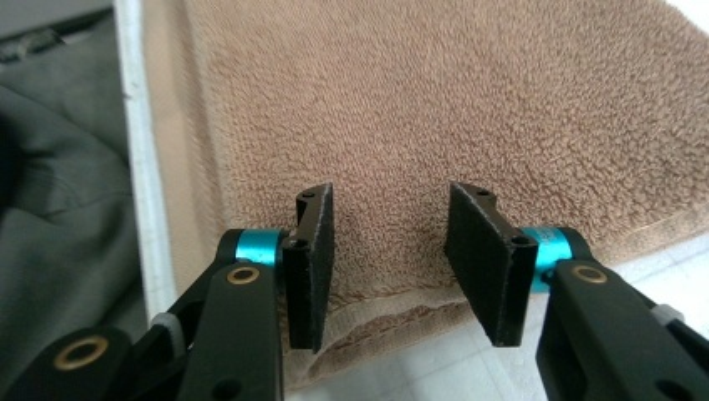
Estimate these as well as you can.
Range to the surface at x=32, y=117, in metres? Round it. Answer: 0.27 metres.
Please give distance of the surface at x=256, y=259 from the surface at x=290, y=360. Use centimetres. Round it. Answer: 4 centimetres.
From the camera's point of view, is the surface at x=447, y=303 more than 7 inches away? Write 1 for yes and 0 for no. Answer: 0
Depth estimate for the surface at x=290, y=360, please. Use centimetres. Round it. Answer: 10 centimetres.
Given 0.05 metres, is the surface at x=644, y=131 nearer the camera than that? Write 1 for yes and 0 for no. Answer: 0
